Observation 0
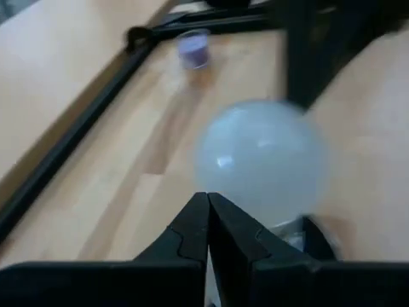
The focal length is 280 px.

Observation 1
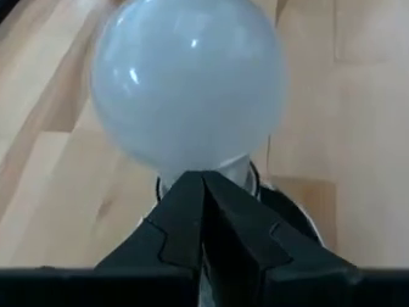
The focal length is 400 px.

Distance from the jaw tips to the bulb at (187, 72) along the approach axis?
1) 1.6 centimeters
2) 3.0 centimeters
1
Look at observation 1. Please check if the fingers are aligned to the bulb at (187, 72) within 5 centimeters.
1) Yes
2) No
1
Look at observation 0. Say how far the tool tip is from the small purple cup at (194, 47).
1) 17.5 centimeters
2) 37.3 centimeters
2
